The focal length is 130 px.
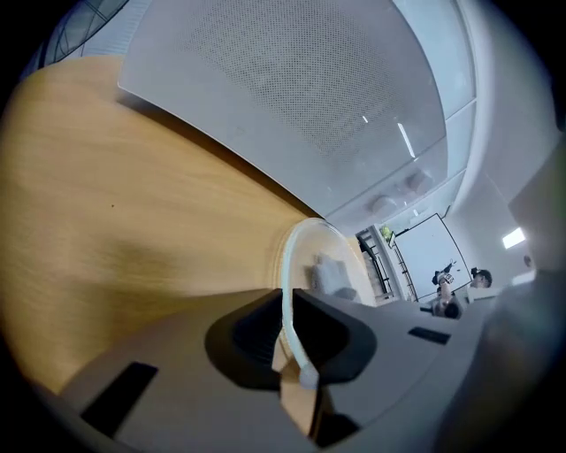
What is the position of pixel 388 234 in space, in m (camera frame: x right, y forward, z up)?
(1.183, 1.279, -0.105)

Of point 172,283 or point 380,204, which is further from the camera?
point 380,204

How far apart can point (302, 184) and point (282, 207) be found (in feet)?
0.141

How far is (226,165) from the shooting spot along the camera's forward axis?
0.487 feet

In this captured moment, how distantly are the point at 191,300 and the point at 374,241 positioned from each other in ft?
4.329

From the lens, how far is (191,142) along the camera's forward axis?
12.3 cm

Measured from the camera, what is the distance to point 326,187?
0.179m

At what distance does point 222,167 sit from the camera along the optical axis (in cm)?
14.2

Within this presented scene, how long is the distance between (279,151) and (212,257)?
0.423 feet

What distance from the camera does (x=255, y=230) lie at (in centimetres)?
13.7

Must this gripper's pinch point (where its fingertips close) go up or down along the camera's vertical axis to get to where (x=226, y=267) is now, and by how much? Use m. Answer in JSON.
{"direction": "up", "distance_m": 0.020}

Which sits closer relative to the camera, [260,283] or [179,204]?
[179,204]

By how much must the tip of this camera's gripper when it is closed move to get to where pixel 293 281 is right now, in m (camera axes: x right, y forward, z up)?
(0.003, 0.032, -0.009)

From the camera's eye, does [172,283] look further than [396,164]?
No

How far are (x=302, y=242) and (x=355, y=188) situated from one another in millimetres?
111

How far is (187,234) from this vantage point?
0.288 ft

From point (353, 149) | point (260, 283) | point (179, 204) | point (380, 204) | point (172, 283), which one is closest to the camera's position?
point (172, 283)

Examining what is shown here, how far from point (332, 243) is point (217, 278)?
191 millimetres

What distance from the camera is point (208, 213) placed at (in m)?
0.107

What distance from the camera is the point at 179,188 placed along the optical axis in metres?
0.097

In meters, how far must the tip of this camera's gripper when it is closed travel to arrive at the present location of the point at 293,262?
0.041

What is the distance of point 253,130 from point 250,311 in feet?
0.526

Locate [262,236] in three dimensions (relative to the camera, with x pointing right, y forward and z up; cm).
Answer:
(-2.3, 14.0, -1.2)

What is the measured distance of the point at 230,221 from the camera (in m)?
0.121

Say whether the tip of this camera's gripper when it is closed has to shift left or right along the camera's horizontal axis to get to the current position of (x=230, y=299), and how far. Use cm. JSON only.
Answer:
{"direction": "left", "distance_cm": 4.8}

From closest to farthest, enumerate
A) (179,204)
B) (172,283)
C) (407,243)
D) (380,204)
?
(172,283), (179,204), (380,204), (407,243)

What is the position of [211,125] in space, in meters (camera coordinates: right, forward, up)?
(-0.076, 0.112, 0.106)
